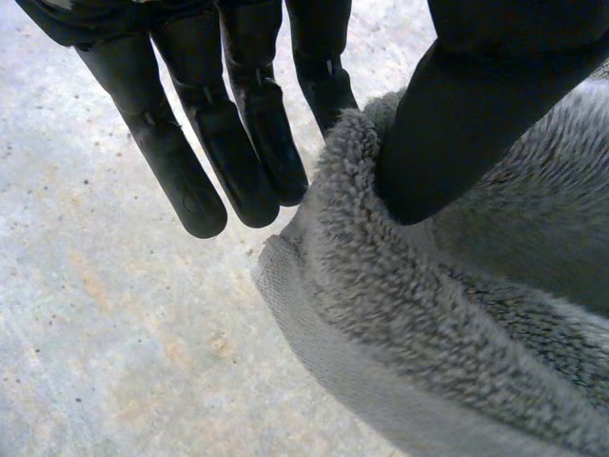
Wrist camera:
[request] So how far away from us is point (66, 318) in this picture? A rough figure will do.
[reply] 54 cm
[request] Find the depth of point (253, 383). A rough figure will do.
[reply] 52 cm
[request] Find the distance between point (80, 356) and point (167, 297). A rough figure will do.
[reply] 14 cm
[request] Point (167, 297) closer than point (396, 45)? Reply YES or NO.
[reply] YES
[request] For this image, determine the depth of point (207, 246). A rough figure will do.
[reply] 57 cm
